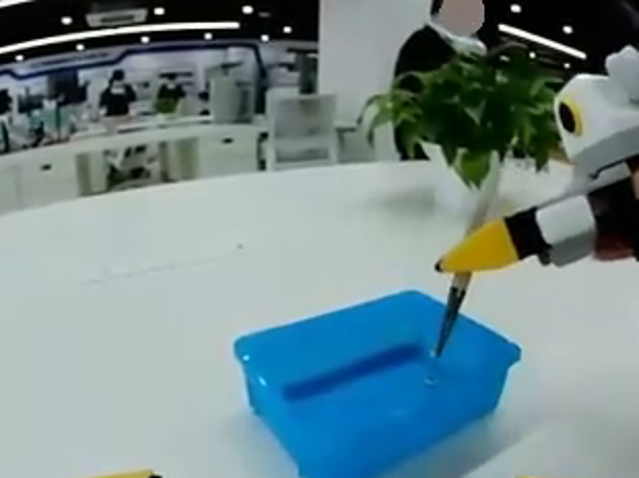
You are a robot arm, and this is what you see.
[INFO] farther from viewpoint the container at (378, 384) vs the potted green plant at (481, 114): The potted green plant.
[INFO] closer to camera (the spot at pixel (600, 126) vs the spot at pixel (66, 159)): The spot at pixel (600, 126).
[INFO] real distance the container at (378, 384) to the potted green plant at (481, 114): 51.9 cm.
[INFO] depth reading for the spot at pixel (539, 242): 23.0 cm.
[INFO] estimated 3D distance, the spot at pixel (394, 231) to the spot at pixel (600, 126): 48.3 cm.
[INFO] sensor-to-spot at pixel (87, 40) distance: 425.5 cm.
